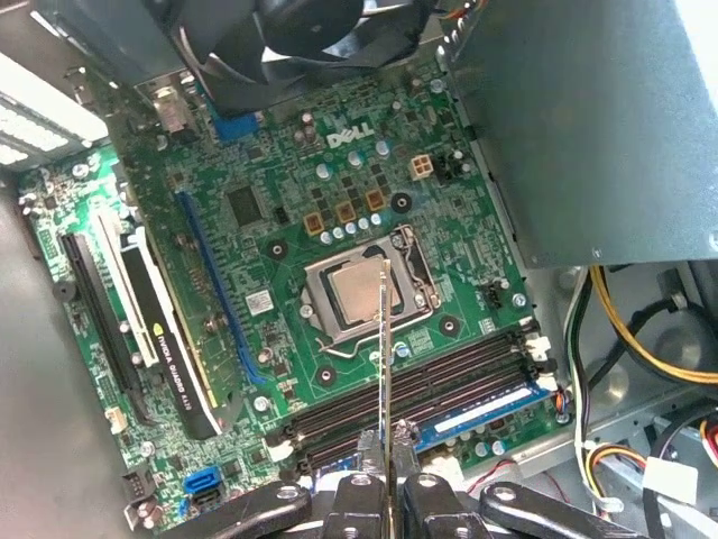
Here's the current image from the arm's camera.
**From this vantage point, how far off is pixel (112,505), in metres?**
Approx. 0.224 metres

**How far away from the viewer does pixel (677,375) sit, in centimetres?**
Approx. 21.3 centimetres

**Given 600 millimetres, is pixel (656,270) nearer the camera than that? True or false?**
True

